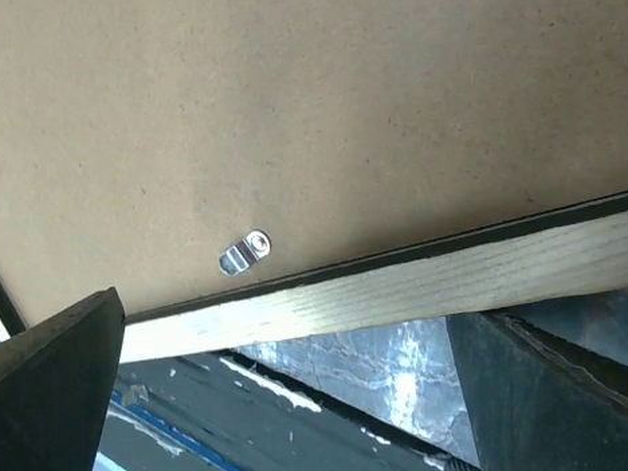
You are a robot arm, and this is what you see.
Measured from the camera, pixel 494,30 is 11.8 cm away.
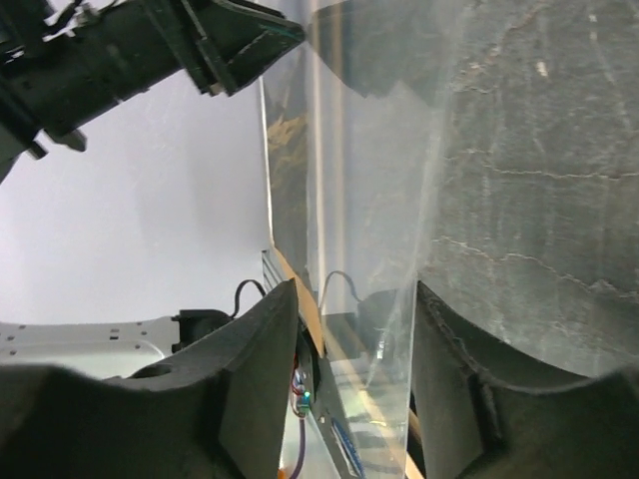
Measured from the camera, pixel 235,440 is 6.4 cm away.
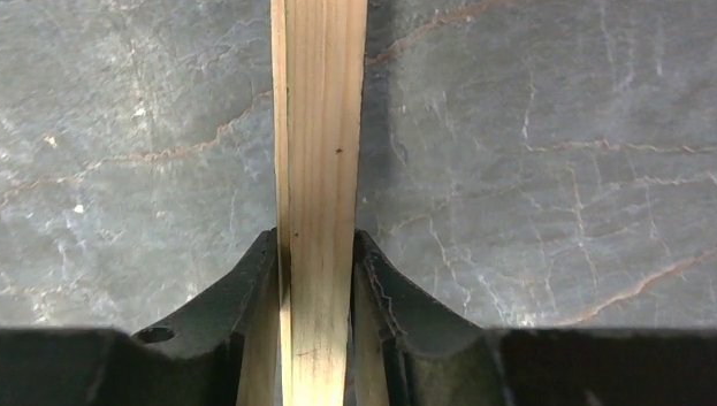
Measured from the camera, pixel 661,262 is 18.4 cm away.
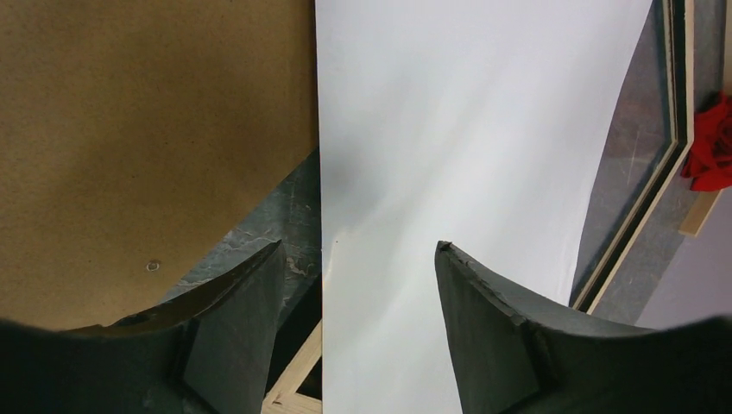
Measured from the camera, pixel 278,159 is 16.2 cm away.
